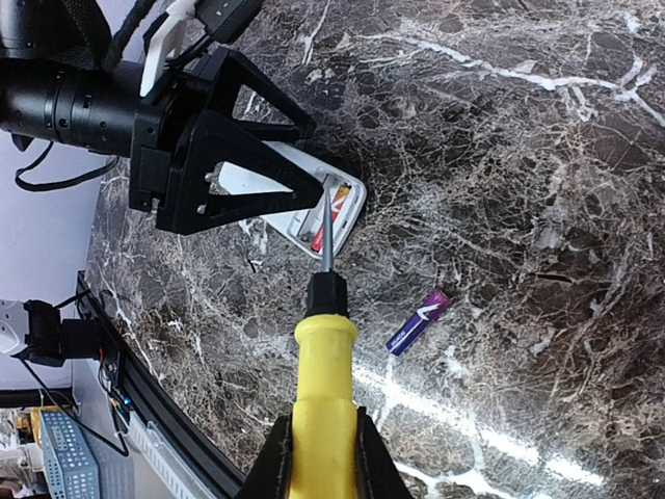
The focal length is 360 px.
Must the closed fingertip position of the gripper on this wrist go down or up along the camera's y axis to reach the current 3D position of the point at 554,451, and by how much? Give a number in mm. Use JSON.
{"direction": "down", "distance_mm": 47}

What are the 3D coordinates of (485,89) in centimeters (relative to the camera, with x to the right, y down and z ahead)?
(9.1, -9.0, 17.1)

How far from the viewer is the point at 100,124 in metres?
0.15

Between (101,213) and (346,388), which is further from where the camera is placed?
(101,213)

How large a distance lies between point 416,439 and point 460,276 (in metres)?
0.10

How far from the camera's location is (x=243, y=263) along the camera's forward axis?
0.28m

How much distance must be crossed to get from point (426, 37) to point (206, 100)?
144 millimetres

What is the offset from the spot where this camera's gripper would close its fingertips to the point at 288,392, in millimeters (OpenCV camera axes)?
(-25, 48, 144)

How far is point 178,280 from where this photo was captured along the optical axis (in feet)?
1.12

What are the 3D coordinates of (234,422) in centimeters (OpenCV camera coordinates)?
(-7.4, 14.5, 26.9)

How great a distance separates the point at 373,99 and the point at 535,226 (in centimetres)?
13.0

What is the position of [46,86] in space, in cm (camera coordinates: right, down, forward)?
(-14.7, -8.7, 13.6)

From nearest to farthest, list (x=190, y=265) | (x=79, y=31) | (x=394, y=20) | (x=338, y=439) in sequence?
1. (x=338, y=439)
2. (x=79, y=31)
3. (x=394, y=20)
4. (x=190, y=265)

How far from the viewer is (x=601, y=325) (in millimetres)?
127

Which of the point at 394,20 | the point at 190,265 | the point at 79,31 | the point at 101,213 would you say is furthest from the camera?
the point at 101,213

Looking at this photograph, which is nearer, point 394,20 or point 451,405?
point 451,405

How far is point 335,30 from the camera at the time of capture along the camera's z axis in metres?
0.24

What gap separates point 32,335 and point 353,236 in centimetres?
44.5

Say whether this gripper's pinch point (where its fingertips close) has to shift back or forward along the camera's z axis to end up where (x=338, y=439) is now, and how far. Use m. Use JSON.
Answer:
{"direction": "back", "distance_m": 0.017}

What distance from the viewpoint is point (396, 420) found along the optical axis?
7.30 inches

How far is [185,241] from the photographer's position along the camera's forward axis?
13.29 inches

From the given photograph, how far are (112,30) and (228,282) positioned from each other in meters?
0.61

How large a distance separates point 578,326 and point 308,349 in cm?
13.0

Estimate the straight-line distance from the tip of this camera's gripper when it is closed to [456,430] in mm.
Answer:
109

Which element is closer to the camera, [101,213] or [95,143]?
[95,143]

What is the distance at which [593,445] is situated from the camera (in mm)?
118

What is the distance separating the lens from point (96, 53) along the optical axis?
13.7cm
